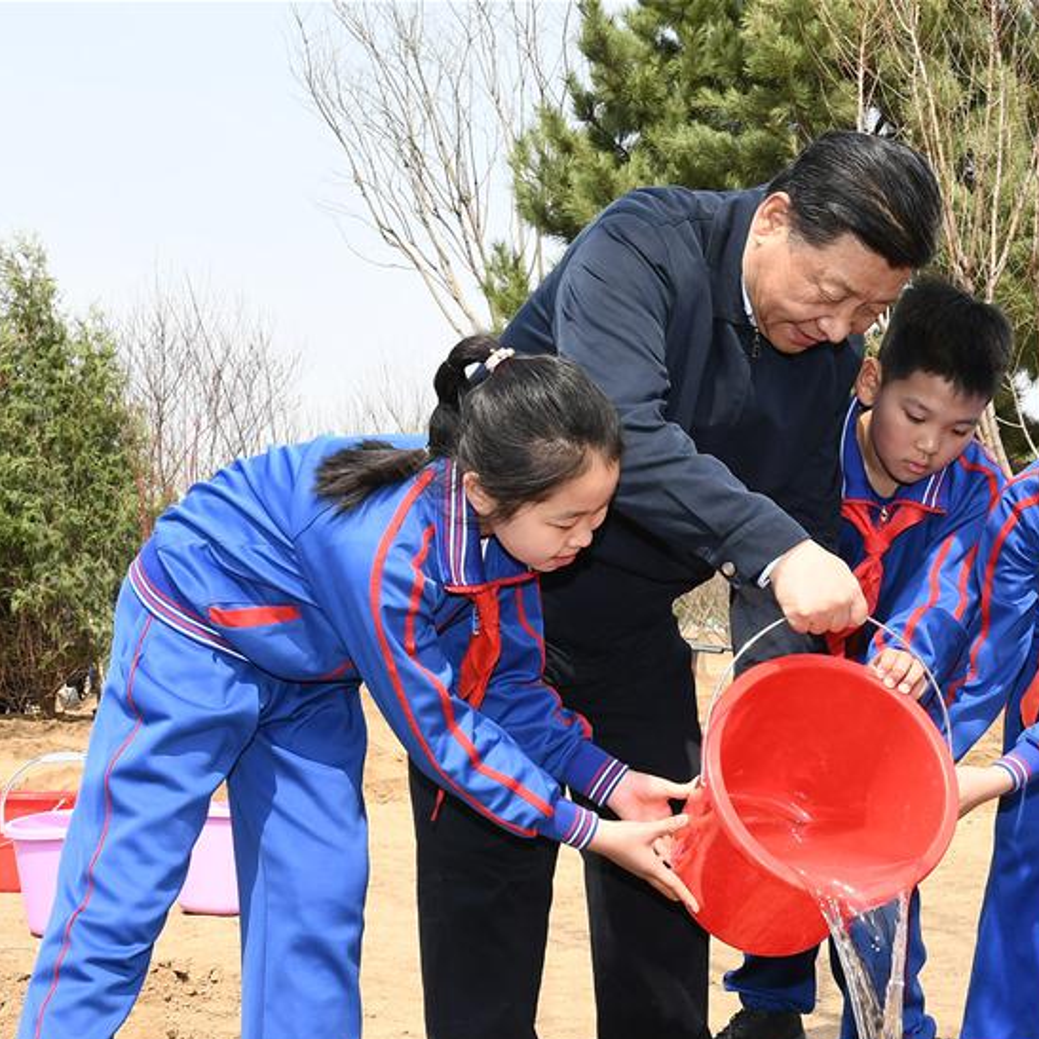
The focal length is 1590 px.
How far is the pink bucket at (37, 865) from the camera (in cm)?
490.6
